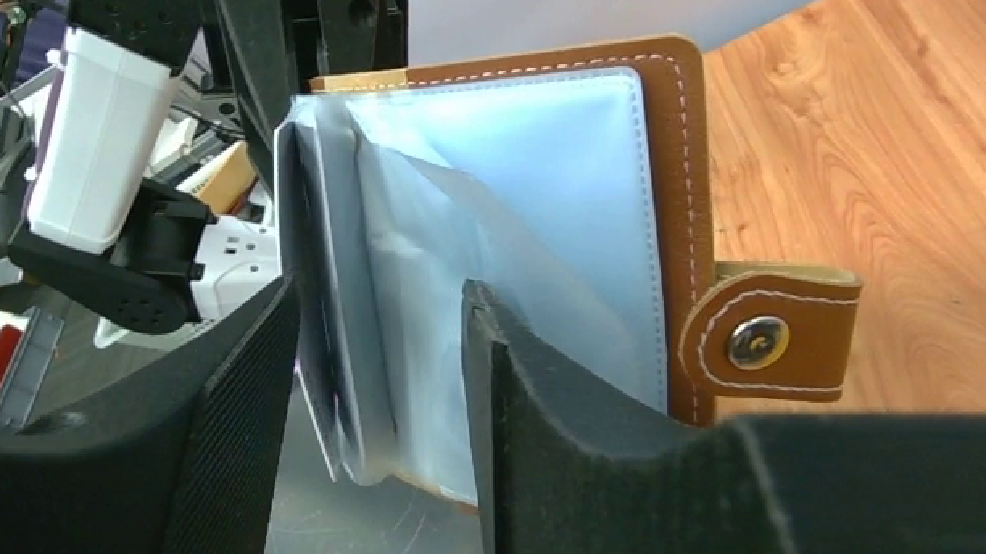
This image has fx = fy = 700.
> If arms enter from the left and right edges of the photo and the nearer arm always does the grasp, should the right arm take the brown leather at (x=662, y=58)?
yes
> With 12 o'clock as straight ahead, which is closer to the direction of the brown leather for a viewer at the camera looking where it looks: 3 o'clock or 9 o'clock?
3 o'clock
